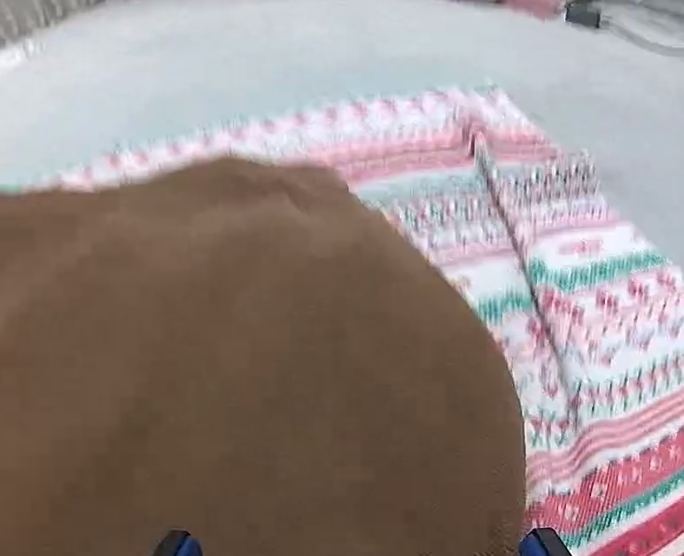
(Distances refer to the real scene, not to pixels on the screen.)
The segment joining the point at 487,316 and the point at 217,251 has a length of 13.5 cm.
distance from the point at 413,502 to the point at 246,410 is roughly 6.3 cm
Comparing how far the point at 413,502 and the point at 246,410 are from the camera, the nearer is the point at 413,502.
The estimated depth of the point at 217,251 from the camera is 23.6 cm.
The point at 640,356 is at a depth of 24.2 cm.
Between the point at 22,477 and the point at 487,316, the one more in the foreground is the point at 22,477.
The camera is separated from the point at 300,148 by 41.3 cm.
